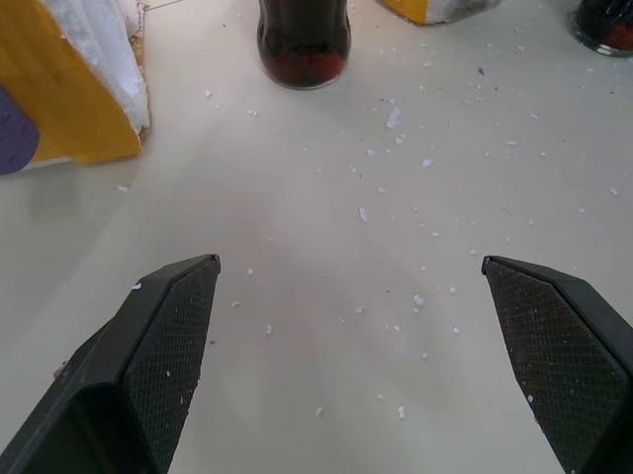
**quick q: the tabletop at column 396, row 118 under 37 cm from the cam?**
Yes.

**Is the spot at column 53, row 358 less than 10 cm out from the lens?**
No.

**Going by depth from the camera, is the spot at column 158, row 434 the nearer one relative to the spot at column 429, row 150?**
Yes.

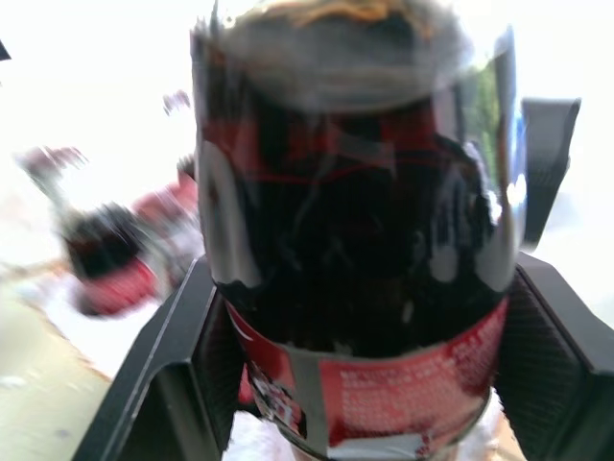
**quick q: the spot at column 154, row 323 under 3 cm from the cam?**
No.

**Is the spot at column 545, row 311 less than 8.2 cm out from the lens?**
Yes.

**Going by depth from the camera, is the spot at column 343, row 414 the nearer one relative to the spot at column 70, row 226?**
Yes.

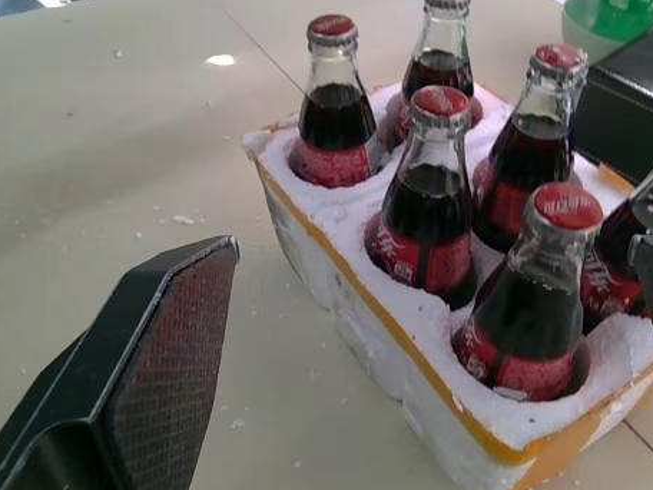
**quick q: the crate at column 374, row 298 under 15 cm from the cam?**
No.

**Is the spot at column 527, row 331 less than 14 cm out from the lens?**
No.

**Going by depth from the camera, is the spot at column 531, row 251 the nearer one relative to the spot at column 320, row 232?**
Yes.

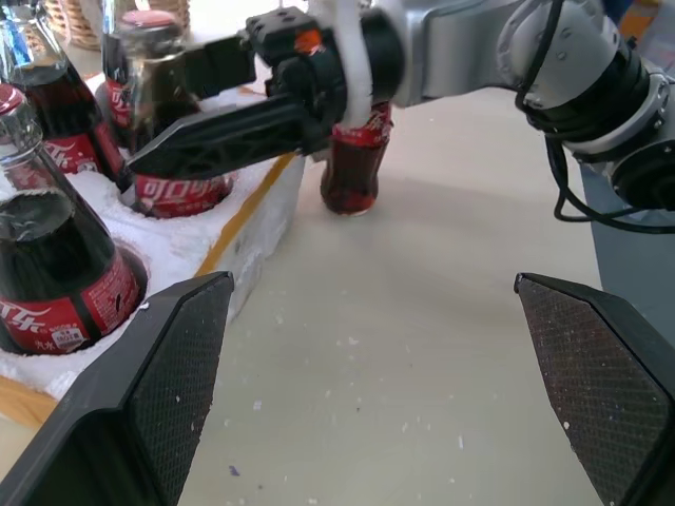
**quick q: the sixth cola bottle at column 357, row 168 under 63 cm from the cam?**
Yes.

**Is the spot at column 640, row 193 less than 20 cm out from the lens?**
No.

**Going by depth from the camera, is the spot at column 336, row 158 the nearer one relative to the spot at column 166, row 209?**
No.

